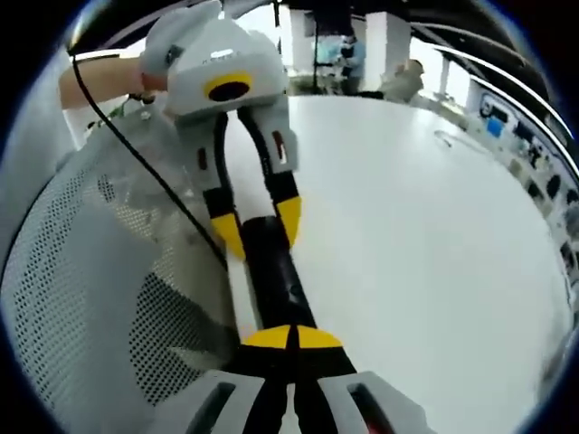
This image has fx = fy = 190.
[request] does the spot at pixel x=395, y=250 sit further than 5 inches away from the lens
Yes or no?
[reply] Yes
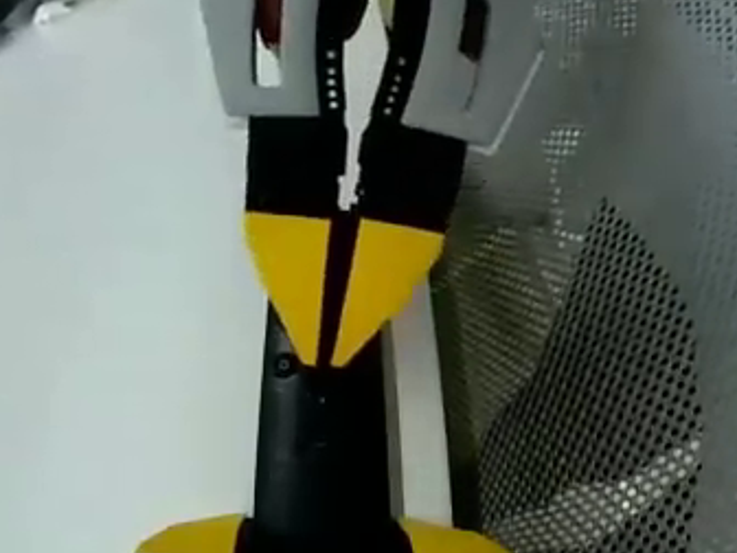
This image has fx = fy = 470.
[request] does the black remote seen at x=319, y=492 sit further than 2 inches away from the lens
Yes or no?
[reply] Yes
